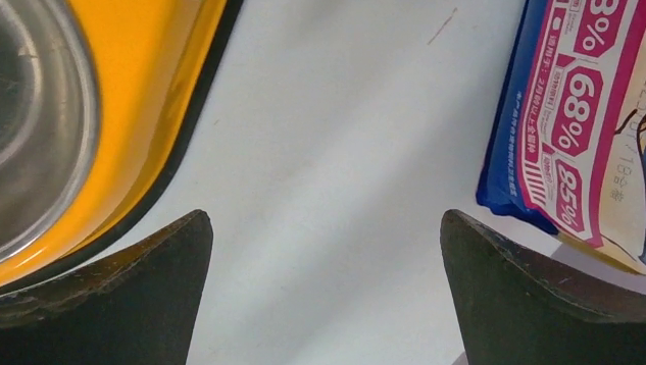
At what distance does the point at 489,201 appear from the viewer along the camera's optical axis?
0.988 feet

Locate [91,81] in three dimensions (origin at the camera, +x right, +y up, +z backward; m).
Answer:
(-0.078, 0.034, -0.145)

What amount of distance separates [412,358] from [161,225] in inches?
9.83

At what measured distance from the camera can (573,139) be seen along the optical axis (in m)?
0.204

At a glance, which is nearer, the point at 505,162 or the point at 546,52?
the point at 546,52

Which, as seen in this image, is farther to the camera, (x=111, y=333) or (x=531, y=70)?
(x=531, y=70)

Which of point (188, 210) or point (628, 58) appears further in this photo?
point (188, 210)

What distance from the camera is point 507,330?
3.73 inches

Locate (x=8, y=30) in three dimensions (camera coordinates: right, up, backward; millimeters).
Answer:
(-117, 57, -160)

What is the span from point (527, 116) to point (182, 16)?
0.182 meters

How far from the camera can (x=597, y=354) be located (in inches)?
2.49

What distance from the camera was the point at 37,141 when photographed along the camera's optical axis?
0.173 meters

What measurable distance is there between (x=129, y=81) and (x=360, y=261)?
195mm

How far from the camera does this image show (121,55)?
0.146m

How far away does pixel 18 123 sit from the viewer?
0.570 ft

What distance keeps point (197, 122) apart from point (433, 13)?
13.7 centimetres

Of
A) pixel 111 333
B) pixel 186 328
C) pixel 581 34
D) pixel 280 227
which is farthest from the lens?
pixel 280 227

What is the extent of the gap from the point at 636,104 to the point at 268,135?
0.163m

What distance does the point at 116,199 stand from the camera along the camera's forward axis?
18.2 cm

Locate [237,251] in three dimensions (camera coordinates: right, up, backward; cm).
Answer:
(-4.9, -3.9, -25.4)

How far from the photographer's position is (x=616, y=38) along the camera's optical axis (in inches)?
6.88

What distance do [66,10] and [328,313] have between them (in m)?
0.241

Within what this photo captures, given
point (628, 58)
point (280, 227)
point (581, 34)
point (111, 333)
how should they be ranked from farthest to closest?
1. point (280, 227)
2. point (581, 34)
3. point (628, 58)
4. point (111, 333)
